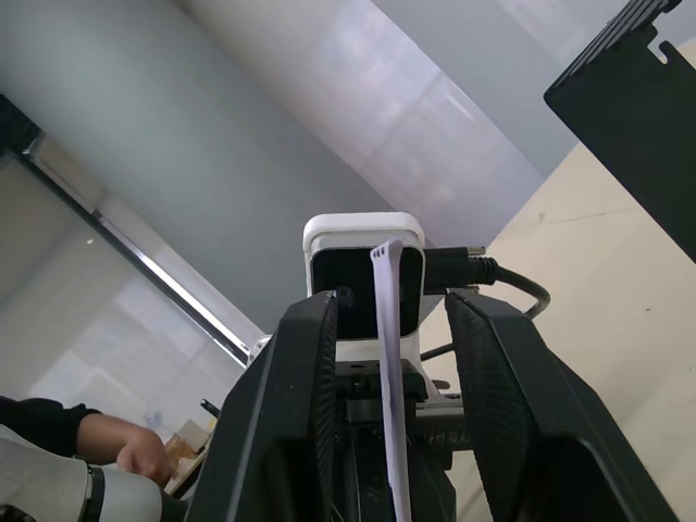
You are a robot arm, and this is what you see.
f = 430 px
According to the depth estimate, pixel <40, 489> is 25.0 centimetres from the camera.
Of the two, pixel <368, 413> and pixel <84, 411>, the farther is pixel <84, 411>.
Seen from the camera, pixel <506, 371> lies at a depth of 6.5 centimetres.
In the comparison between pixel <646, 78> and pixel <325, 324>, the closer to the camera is pixel <325, 324>.
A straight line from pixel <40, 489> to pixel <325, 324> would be 27.6 centimetres long.
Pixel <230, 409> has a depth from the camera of 6.2 centimetres.
